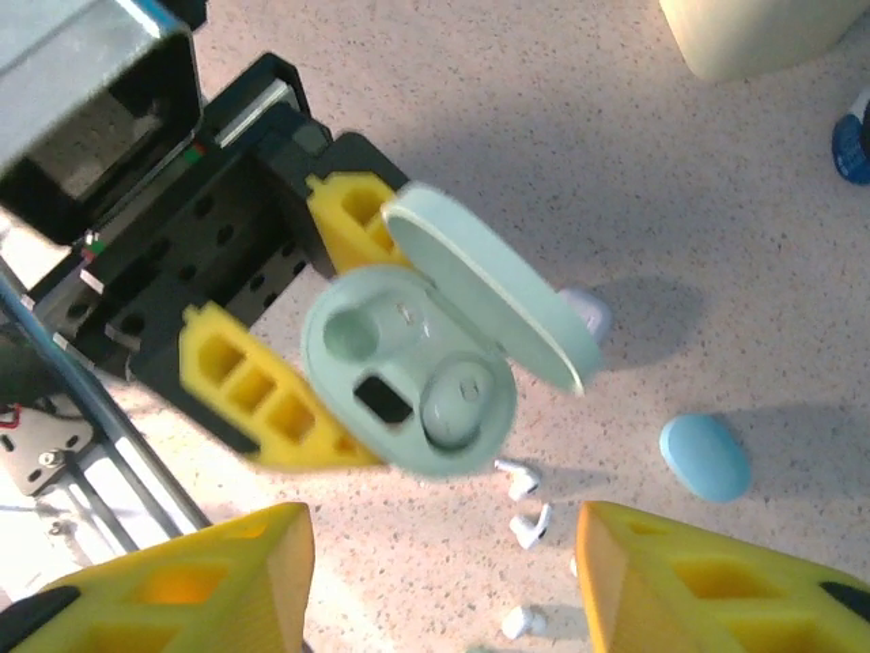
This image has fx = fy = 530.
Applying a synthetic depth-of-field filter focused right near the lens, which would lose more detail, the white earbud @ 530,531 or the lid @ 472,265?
The white earbud.
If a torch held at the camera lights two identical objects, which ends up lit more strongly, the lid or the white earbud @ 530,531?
The lid.
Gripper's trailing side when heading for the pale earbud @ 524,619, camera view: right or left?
Left.
